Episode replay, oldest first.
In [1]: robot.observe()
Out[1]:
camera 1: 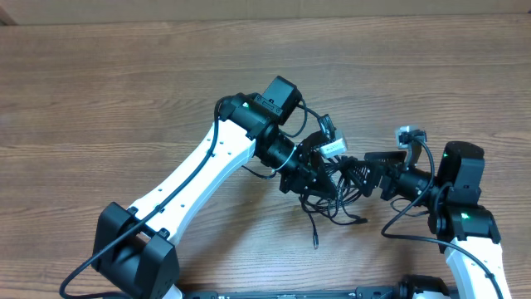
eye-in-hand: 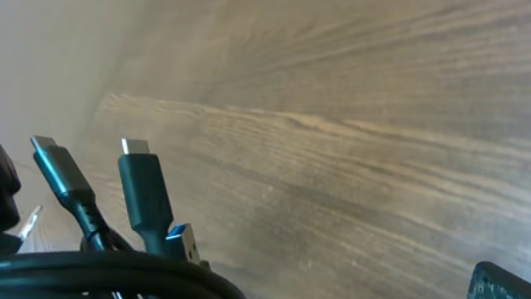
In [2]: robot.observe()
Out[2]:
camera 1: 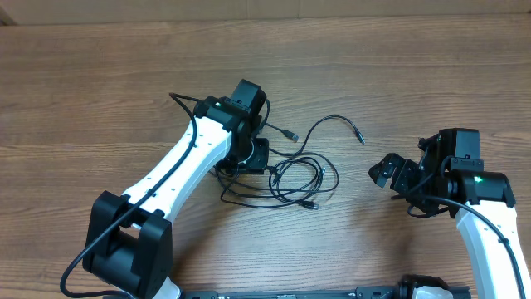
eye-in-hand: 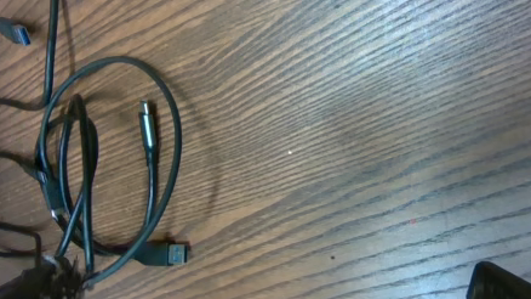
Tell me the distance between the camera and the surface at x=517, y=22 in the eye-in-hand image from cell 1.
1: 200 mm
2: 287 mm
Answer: 2
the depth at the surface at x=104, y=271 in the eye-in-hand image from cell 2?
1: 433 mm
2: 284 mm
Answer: 2
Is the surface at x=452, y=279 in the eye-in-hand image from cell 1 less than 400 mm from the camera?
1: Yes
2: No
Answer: 1
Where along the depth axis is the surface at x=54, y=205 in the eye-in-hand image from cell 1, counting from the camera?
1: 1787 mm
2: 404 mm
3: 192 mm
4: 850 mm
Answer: 4
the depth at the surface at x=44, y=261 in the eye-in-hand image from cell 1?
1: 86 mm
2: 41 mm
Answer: 1
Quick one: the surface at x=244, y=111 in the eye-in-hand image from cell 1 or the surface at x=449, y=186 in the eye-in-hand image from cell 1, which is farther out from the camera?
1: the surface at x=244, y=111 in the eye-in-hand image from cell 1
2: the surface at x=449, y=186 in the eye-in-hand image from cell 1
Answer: 1
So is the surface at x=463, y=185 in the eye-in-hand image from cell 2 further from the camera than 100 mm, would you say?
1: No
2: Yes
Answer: 2
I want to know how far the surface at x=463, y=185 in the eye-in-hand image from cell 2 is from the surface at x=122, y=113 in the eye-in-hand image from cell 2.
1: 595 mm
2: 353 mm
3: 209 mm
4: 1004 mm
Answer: 3
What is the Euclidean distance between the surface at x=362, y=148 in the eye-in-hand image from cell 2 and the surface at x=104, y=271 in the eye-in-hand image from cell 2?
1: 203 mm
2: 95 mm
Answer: 1
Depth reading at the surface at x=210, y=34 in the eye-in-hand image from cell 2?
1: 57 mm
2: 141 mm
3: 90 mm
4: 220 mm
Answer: 4
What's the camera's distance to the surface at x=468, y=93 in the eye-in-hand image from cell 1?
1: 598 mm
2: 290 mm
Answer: 2
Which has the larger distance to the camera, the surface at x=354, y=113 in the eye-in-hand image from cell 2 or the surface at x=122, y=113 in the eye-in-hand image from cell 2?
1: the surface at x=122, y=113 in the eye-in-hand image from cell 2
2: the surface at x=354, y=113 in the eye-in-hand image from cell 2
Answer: 1
